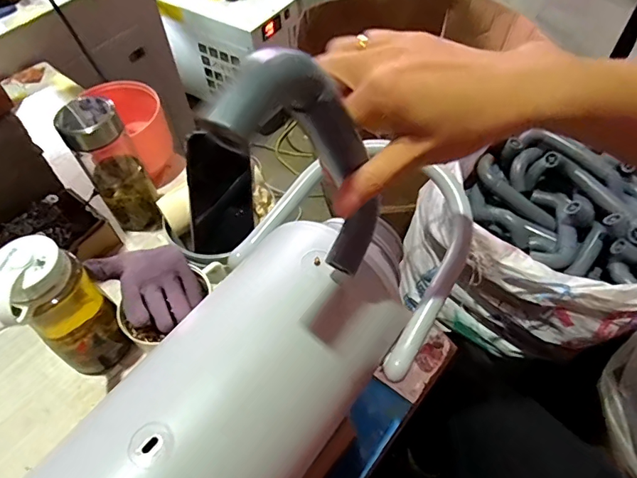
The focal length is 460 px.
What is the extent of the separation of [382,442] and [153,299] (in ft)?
1.01

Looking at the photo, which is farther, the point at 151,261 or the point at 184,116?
the point at 184,116

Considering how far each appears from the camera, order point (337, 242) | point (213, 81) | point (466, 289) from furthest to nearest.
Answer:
point (213, 81), point (466, 289), point (337, 242)

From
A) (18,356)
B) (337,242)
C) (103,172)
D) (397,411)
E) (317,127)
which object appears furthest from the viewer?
(103,172)

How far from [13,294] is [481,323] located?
701 millimetres

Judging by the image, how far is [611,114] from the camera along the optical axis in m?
0.27

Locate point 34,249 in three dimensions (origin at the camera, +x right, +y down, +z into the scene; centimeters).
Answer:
(-28.0, 1.0, 45.4)

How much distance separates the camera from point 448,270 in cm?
42.3

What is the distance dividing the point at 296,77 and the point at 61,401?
1.700 feet

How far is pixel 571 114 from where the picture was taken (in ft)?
0.86

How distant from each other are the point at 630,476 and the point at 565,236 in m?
0.34

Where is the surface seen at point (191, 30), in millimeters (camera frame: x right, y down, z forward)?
(-451, -741, 1635)

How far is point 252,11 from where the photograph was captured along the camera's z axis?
158.9 centimetres

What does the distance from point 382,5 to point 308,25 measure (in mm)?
216

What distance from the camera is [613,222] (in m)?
0.68

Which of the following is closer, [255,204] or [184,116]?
[255,204]

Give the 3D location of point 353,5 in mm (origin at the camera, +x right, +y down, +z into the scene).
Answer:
(97, -645, 1271)

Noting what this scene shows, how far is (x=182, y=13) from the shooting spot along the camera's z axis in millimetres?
1612

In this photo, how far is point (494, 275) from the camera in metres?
0.68

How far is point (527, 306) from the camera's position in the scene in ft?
2.32

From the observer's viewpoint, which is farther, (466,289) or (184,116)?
(184,116)

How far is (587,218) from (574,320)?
17.3 cm

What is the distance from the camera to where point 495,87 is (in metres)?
0.26
